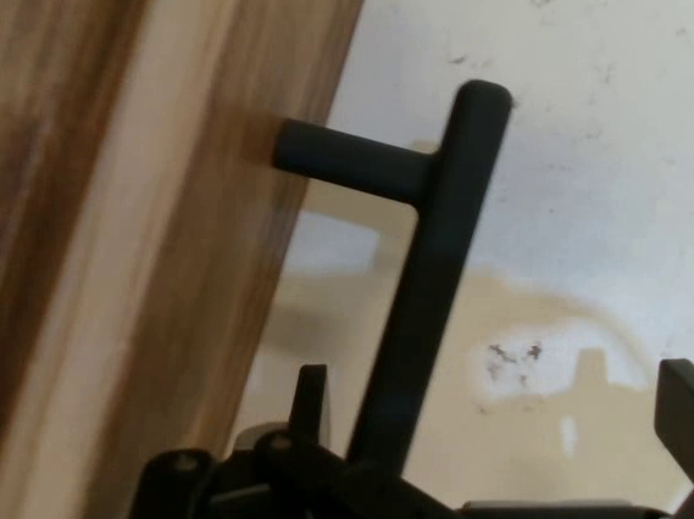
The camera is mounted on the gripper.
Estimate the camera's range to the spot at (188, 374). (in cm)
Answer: 17.9 cm.
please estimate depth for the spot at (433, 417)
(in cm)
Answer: 24.8 cm.
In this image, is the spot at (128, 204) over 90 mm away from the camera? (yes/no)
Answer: Yes.
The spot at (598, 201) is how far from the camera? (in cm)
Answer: 24.7 cm.
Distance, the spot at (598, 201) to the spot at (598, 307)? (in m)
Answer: 0.035 m.
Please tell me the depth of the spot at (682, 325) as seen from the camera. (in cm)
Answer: 23.9 cm.
